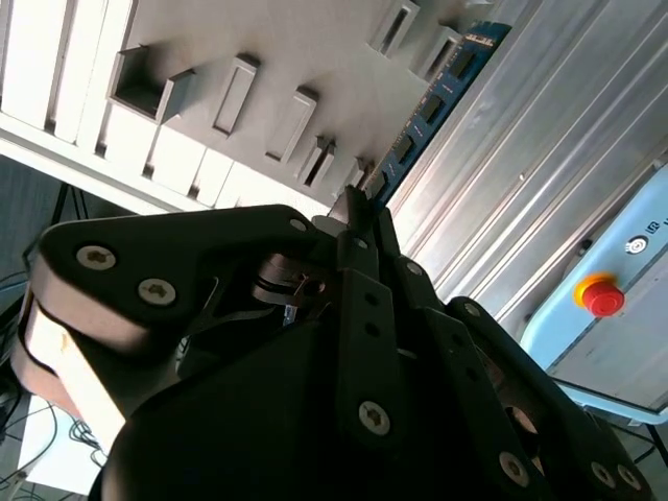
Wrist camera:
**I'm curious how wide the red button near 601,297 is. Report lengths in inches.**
My estimate is 1.2 in.

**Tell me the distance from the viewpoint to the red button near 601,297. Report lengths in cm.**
I'd say 33.6 cm.

